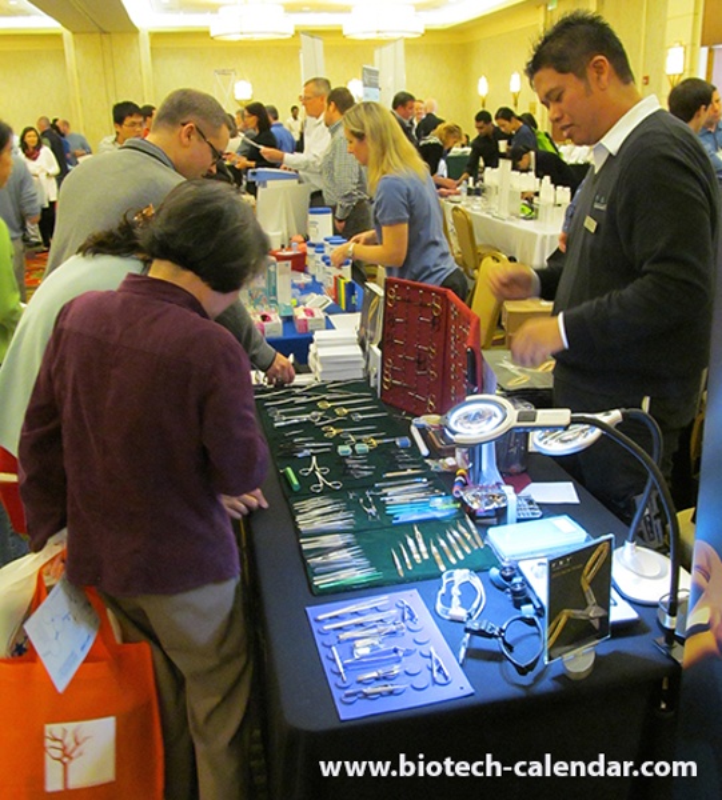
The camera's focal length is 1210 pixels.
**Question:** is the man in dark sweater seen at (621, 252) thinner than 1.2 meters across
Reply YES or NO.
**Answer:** YES.

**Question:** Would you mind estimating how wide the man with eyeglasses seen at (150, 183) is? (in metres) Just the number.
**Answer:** 0.56

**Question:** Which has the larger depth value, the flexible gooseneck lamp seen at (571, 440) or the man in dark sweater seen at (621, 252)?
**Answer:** man in dark sweater

